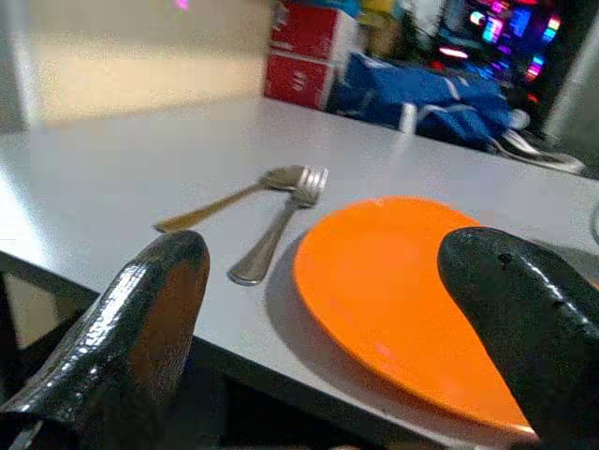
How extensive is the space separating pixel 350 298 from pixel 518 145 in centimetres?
78.3

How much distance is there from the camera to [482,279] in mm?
84

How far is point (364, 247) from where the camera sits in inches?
11.40

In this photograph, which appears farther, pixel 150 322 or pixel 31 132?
pixel 31 132

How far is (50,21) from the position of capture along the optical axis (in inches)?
15.31

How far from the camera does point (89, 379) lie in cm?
5.3

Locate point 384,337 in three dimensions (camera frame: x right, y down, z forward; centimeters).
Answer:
(4.6, 6.3, 20.5)

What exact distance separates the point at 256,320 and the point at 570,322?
0.162 m

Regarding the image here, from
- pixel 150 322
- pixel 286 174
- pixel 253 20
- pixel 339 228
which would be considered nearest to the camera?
pixel 150 322

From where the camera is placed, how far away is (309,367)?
181mm

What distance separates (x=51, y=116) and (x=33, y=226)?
0.237 metres

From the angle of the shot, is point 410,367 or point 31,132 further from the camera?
point 31,132

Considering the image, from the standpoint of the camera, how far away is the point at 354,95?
862mm

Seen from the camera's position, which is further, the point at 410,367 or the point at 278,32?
the point at 278,32

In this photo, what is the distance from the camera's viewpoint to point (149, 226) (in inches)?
10.58

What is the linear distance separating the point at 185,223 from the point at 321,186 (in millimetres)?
146

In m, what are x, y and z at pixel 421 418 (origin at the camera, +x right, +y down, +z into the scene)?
(0.053, 0.087, 0.165)

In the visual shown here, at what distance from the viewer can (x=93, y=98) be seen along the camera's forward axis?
0.466 m

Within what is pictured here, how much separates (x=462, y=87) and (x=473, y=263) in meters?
0.831

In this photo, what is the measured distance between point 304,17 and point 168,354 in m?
0.892

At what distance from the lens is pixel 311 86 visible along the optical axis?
873mm

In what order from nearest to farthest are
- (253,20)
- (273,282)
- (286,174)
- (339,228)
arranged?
(273,282) < (339,228) < (286,174) < (253,20)

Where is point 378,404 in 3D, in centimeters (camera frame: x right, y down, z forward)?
(3.5, 8.2, 16.9)
